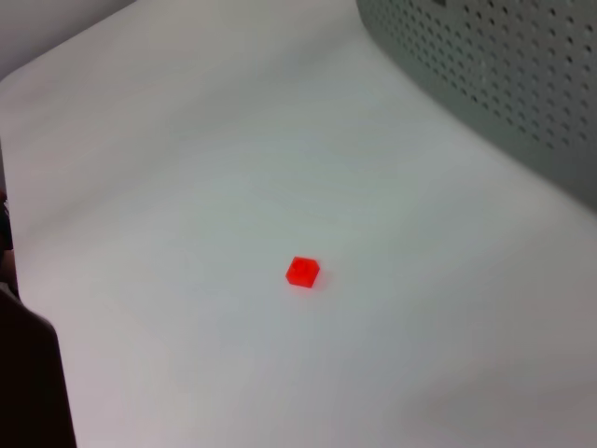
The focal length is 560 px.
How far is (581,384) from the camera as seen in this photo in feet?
0.88

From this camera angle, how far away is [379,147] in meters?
0.41

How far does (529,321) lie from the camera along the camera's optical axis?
294mm

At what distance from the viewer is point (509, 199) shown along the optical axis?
13.58 inches

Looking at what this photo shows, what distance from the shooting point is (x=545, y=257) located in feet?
1.03

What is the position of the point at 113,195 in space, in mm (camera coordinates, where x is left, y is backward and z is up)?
(162, -483, 27)

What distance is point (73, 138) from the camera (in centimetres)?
56.0

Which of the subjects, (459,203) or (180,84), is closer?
(459,203)

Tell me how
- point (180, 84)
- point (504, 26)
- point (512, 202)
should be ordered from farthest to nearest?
point (180, 84) > point (512, 202) > point (504, 26)

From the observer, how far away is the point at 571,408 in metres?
0.26

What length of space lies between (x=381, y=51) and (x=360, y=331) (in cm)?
26.0

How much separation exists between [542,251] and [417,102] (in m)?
0.16

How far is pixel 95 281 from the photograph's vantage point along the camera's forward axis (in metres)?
0.42

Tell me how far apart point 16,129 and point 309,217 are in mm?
394

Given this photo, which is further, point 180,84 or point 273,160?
point 180,84

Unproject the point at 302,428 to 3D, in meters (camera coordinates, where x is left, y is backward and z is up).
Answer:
(0.001, -0.300, -0.106)

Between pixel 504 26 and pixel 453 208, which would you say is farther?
pixel 453 208

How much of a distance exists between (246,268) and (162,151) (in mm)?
171

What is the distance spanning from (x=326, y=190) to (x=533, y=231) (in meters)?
0.14

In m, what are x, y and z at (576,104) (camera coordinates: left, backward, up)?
(-0.129, -0.272, 0.059)

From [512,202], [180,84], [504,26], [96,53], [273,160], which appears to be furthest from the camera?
[96,53]

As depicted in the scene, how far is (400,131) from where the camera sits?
413mm
